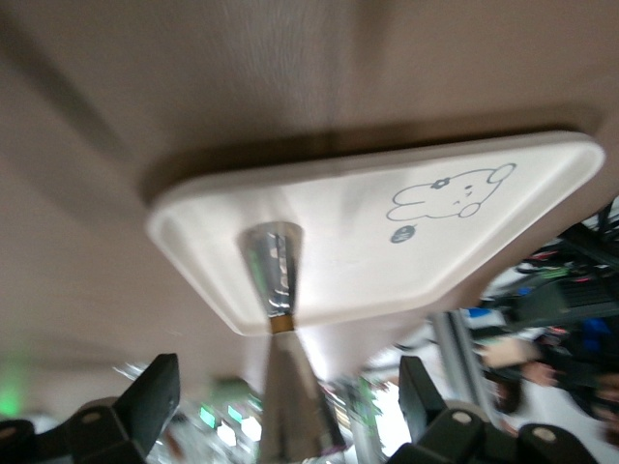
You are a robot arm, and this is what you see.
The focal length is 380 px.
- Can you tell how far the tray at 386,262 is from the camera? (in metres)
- 0.308 metres
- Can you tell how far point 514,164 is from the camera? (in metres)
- 0.196 metres
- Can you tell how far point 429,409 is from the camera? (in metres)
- 0.114 metres
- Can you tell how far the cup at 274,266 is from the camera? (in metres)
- 0.218 metres
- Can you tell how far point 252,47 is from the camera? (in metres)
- 0.110 metres
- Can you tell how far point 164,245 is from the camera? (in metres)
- 0.185 metres
